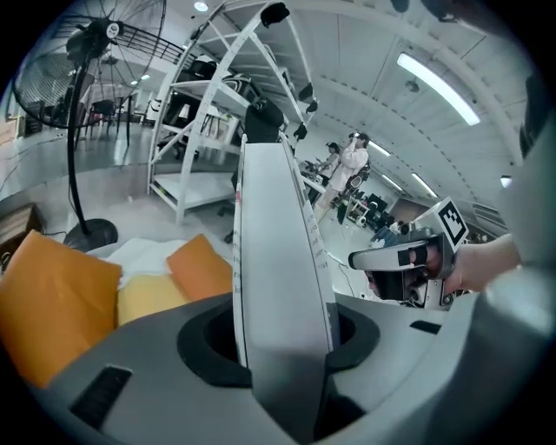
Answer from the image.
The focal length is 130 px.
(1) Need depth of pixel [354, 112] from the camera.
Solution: Looks like 2.68 m.
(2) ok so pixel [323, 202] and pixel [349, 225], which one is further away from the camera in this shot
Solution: Pixel [349, 225], it's more distant.
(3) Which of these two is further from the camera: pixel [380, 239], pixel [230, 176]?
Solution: Pixel [380, 239] is deeper.
